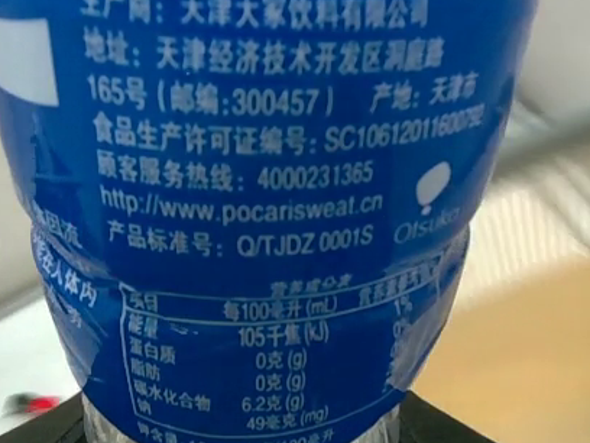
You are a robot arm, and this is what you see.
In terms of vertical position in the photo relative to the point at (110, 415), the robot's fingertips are further up.
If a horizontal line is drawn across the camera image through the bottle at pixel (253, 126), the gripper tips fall below it.
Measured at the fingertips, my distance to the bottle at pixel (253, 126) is 9.9 cm.
